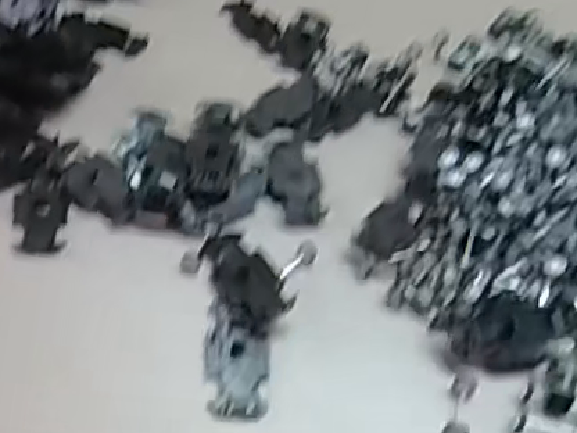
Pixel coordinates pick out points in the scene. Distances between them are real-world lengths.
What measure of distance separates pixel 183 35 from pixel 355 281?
23.1 centimetres

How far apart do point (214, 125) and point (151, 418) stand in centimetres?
18.4

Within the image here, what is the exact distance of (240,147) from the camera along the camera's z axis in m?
0.47

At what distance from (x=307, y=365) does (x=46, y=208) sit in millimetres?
167

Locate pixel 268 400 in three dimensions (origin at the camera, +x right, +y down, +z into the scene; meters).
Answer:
(-0.010, 0.086, 0.372)

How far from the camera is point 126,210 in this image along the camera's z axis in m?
0.43

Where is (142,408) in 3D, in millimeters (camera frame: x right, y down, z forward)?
(-69, 91, 368)

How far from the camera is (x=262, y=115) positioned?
1.650 ft

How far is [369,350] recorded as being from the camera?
0.40 meters

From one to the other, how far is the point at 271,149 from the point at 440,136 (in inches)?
4.05

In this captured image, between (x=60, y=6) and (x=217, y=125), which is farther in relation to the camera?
(x=60, y=6)

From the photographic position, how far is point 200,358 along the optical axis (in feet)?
1.25

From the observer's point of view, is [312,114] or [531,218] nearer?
[531,218]

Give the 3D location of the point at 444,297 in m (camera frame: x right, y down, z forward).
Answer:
(0.078, 0.041, 0.417)

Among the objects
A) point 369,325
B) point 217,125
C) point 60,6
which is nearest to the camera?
point 369,325

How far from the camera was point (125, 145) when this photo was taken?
1.472 feet

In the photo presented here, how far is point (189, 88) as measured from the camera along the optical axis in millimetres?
514

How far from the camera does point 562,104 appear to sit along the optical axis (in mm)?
502

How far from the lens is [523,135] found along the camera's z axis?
49.3 cm

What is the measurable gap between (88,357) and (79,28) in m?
0.26

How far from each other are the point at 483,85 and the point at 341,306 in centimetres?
20.0

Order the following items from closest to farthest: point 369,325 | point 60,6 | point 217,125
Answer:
point 369,325 → point 217,125 → point 60,6

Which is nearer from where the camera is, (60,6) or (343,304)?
(343,304)
